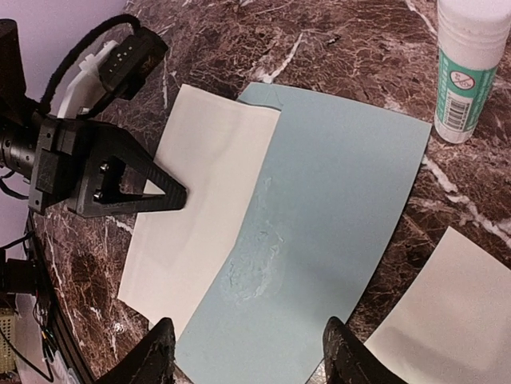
lateral offset of the glue stick from the gripper fingers, in centimeters?
Right 7.6 cm.
Along the viewing direction, how far away is the sheet located at (445,334), in centimeters?
Around 9.6 cm.
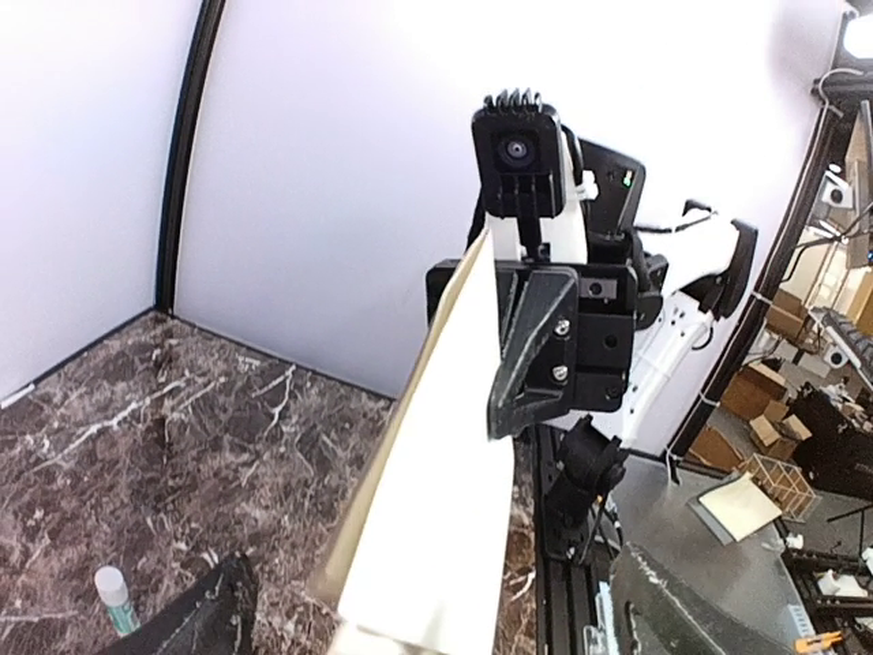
lateral offset of the glue stick located at (107,579) from the gripper fingers, in centimeters?
Left 23.8 cm.
Along the viewing direction, how far away is the glue stick located at (107,579), in centimeters?
Around 25.6 cm.
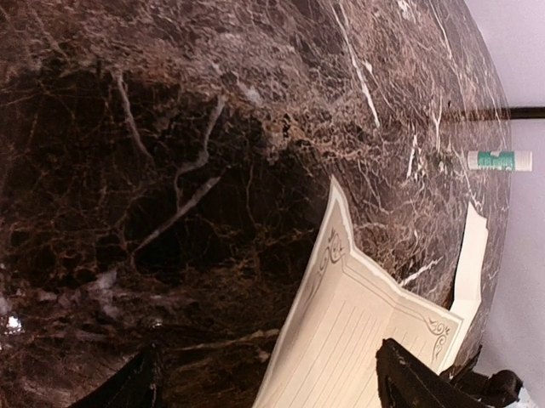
lateral offset of the small glue stick from the gripper fingers, in centimeters?
Right 29.5 cm.
Along the viewing direction, how far away is the small glue stick, in centimeters?
Around 25.4 cm.
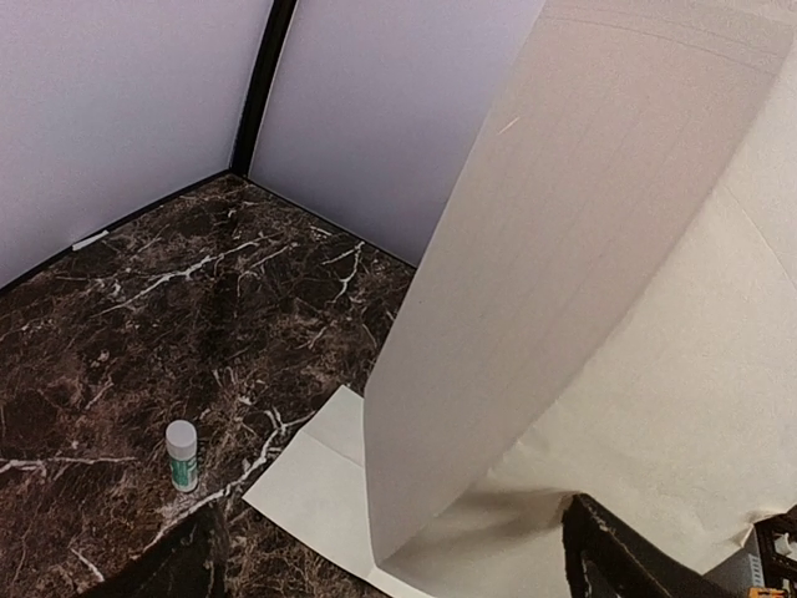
lateral offset of the small glue stick from the gripper fingers, in centimeters?
Left 15.4 cm.
Along the viewing direction, how far away is the small glue stick, in centimeters?
Around 27.7 cm.
